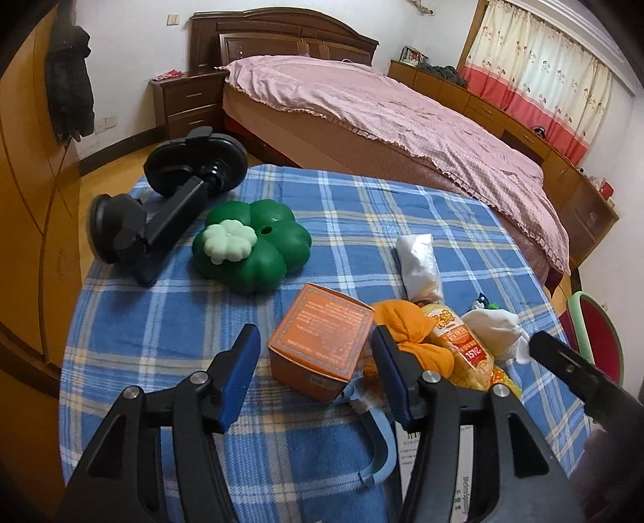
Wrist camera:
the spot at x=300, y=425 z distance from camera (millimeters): 129
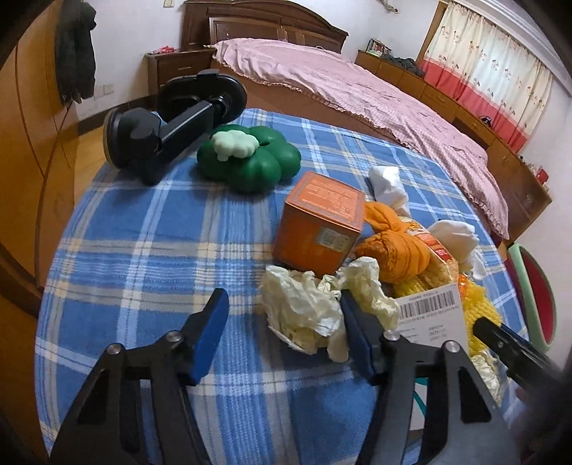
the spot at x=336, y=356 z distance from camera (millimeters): 96
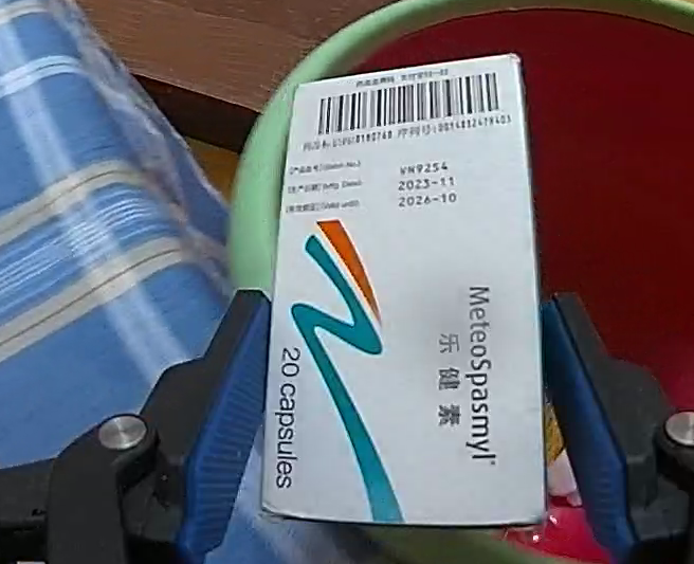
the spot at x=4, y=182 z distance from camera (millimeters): 207
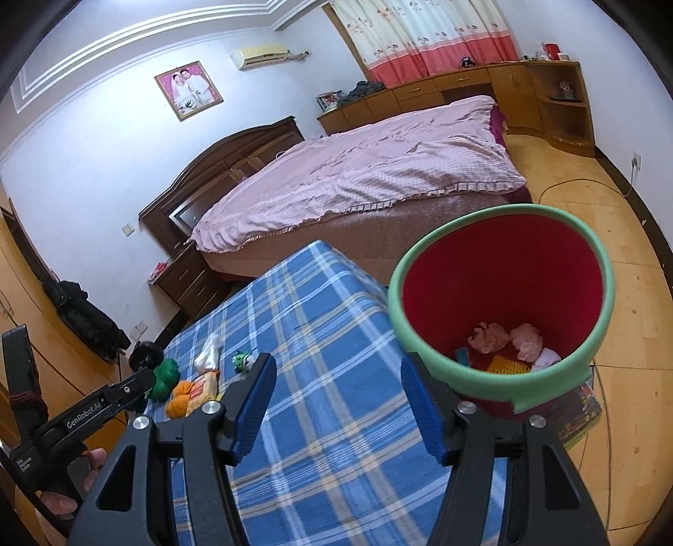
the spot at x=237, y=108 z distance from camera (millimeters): 2105
